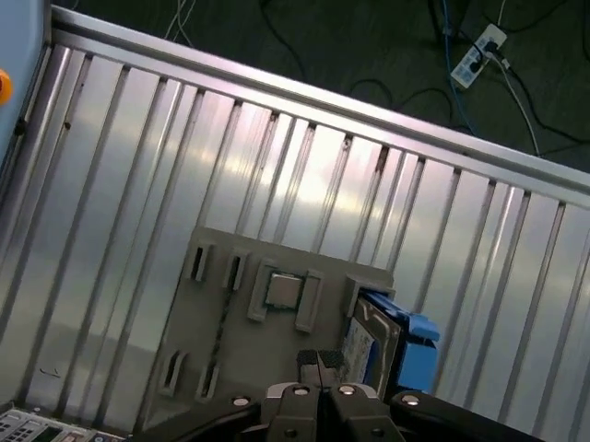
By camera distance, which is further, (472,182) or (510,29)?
(510,29)

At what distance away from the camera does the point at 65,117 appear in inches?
14.64

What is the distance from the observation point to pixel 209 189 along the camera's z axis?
37.7cm

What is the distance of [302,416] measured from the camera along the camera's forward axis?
9.5cm

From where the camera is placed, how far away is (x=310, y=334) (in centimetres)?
36.4

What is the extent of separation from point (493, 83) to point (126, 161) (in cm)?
129.2

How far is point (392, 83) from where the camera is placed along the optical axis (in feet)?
4.006

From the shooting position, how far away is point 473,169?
1.259 feet

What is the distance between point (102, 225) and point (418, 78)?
1.167 m

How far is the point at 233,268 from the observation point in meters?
0.345

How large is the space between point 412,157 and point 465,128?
1004 mm

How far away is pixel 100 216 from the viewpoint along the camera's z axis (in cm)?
36.8

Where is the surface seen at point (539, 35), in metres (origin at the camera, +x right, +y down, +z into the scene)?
(0.850, -0.654, 1.245)

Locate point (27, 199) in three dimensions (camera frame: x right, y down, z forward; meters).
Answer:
(-0.268, -0.026, 0.365)

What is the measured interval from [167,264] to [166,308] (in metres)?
0.044

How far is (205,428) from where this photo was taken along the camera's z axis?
91 millimetres

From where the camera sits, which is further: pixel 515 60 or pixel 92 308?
pixel 515 60

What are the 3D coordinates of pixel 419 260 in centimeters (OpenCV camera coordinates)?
(13.2, 3.6, 38.1)

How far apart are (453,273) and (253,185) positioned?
0.227 meters

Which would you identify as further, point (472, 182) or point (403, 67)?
point (403, 67)

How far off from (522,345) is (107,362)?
1.410 feet
